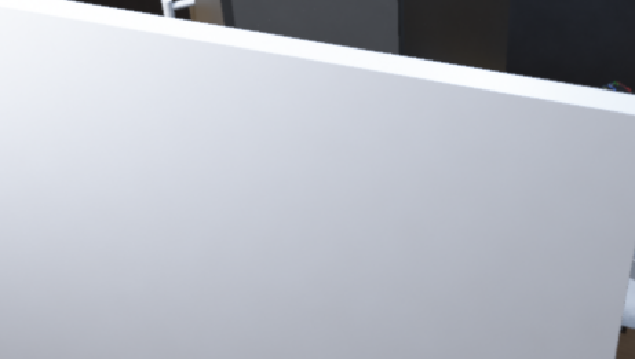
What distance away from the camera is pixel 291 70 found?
1.981 ft

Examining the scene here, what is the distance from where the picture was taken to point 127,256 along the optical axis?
0.801m

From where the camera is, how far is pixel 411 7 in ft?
2.823

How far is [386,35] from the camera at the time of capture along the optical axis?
34.12 inches

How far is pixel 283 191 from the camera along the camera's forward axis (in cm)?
67.7

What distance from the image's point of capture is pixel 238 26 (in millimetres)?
955

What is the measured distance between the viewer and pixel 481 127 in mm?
571

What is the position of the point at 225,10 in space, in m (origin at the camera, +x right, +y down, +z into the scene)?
(-0.094, -0.173, 0.947)

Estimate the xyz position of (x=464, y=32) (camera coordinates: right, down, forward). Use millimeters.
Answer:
(163, -164, 1019)

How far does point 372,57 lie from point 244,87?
0.095 m

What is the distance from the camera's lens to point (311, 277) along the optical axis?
0.723 m

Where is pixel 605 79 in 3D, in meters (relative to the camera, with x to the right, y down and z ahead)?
(0.534, -0.186, 1.691)

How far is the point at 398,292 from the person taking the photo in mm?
694
